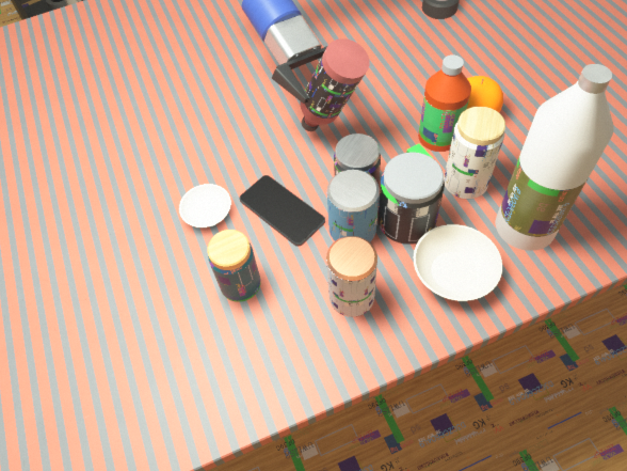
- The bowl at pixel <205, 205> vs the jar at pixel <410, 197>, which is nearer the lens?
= jar
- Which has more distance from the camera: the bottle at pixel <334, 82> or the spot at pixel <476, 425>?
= spot at pixel <476, 425>
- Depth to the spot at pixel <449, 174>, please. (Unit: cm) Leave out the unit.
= 91.1
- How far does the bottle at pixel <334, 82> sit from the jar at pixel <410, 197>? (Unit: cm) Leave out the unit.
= 19.4
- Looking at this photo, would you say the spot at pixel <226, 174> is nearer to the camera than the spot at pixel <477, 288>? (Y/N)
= N
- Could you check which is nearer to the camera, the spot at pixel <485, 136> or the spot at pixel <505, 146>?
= spot at pixel <485, 136>
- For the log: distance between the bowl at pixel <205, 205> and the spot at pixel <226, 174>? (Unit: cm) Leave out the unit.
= 7.3
